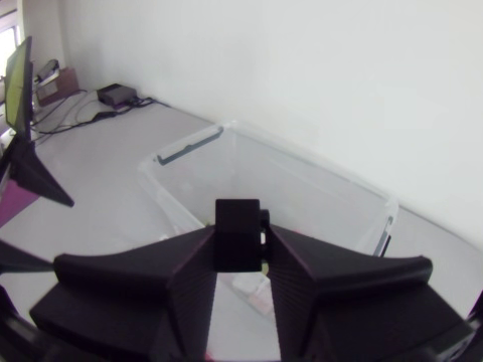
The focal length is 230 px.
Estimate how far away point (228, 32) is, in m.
0.528
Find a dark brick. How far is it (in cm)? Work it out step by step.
Location: (238, 231)
Opposite edges: (240, 199), (240, 272)
Size in pixels = 272 - 199 = 73 px
Actual size ~ 3.4 cm
Depth = focal length * actual size / size in pixels = 230 * 3.4 / 73 = 10.7 cm
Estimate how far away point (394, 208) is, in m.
0.223
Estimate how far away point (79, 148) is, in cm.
60.5
